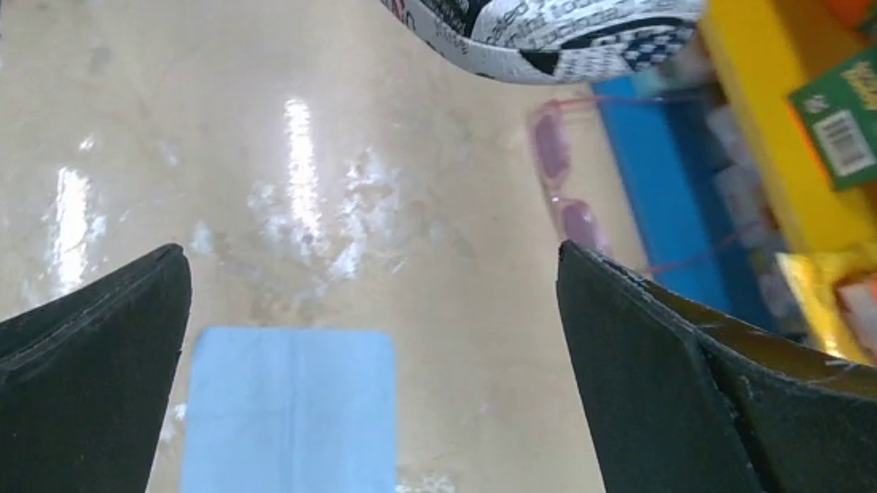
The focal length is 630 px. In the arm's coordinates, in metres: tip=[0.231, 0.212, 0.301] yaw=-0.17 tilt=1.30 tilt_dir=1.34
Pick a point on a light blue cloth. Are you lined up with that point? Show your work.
Light blue cloth: at (291, 412)
Where the gripper would land if lowered straight down: (271, 385)
Offset right in the image ~ 0.014 m
Offset up in the image ~ -0.016 m
Image right, in the arm's axes = (cos(yaw), sin(yaw)) = (cos(-0.17), sin(-0.17)) = (0.986, -0.169)
Image up, in the arm's axes = (-sin(yaw), cos(yaw)) = (0.169, 0.986)
Move = offset right * image right + offset up * image up = 0.014 * (0.986, -0.169) + (-0.016) * (0.169, 0.986) = (0.011, -0.018) m
Target = tip + move = (0.231, 0.212) + (0.011, -0.018) = (0.242, 0.194) m
Length of the move = sqrt(0.011**2 + (-0.018)**2) = 0.021 m
Lined up (within 0.02 m)? 0.021 >= 0.02, so no
